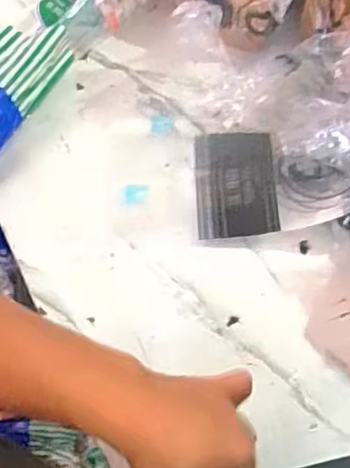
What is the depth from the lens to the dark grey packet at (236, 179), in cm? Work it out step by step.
Edge pixels: (236, 132), (236, 237)
Actual span parallel to the image plane ≈ 10.2 cm
Apparent span = 237 - 132 = 105 px
Focal length ≈ 620 px
Distance from the camera = focal length · actual span / apparent span = 620 · 10.2 / 105 = 60.2 cm
